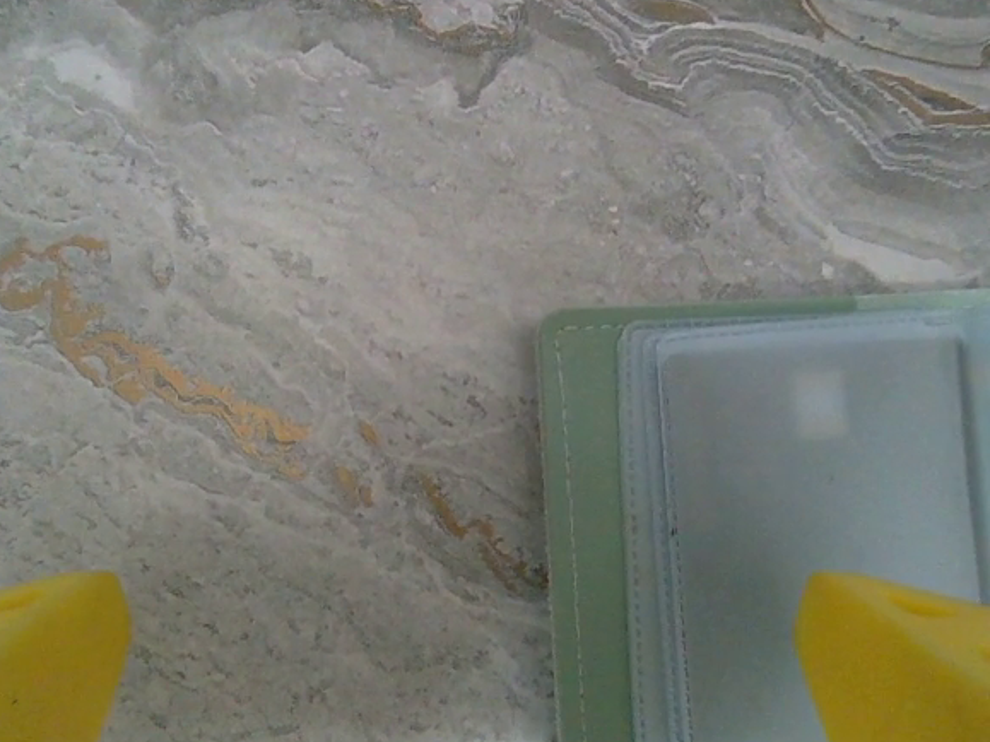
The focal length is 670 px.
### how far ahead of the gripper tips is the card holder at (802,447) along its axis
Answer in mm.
Something like 30 millimetres.

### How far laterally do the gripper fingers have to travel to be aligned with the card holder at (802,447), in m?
About 0.060 metres right, I think.

